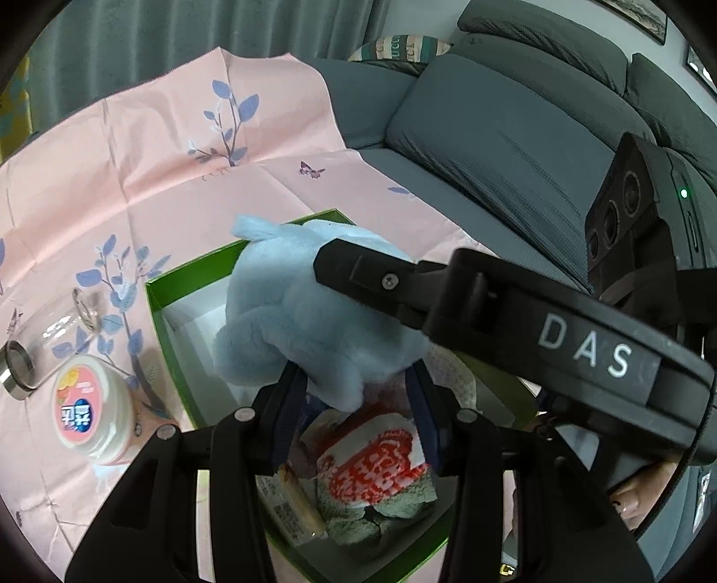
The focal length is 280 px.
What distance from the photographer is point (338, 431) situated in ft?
0.444

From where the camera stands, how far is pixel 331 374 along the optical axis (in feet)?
0.330

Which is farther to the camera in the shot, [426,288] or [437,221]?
[437,221]

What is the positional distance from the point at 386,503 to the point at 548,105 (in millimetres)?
814

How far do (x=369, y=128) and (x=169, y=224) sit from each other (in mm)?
580

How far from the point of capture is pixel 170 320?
20.6 cm

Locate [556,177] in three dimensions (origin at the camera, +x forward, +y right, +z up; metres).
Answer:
(0.456, 0.451, 0.276)

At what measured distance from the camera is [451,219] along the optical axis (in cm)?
51.0

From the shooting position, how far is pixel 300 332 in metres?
0.099

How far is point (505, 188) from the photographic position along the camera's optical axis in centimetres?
52.2

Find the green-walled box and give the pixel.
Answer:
(157, 309)

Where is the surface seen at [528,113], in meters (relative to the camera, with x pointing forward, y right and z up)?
(0.456, 0.416, 0.452)

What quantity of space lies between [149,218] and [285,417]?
400mm

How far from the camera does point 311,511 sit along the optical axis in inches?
4.69

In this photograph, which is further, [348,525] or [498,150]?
[498,150]

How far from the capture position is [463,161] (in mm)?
561

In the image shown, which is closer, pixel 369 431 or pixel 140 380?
pixel 369 431

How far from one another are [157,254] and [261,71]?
414 millimetres
